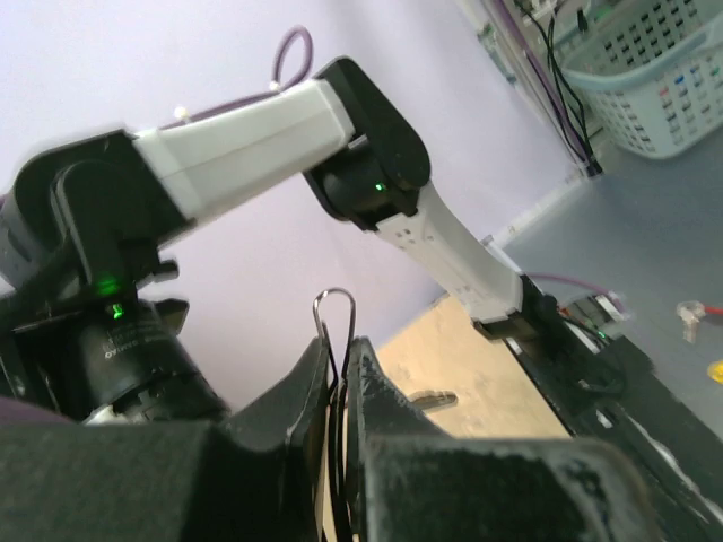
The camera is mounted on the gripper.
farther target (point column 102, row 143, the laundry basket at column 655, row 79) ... the laundry basket at column 655, row 79
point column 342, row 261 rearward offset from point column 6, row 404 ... 65.6 cm
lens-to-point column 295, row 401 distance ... 9.0 cm
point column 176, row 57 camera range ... 62.0 cm
